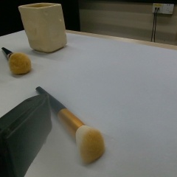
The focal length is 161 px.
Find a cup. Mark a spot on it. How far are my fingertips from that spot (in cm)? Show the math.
Where the fingertips would meet: at (125, 100), depth ~ 11.2 cm
Cup: at (43, 25), depth ~ 37.2 cm
Forward = object depth - fingertip depth = 37.2 - 11.2 = 26.0 cm
Right of the fingertips ~ -17.0 cm
Down from the fingertips ~ -15.6 cm
Straight-line distance = sqrt(forward**2 + right**2 + down**2) = sqrt(26.0**2 + (-17.0)**2 + (-15.6)**2) = 34.8 cm
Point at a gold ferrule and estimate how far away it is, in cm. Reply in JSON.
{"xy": [75, 129], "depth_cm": 17.8}
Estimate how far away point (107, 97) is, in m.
0.25
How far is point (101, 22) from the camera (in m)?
1.62
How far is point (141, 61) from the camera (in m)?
0.36
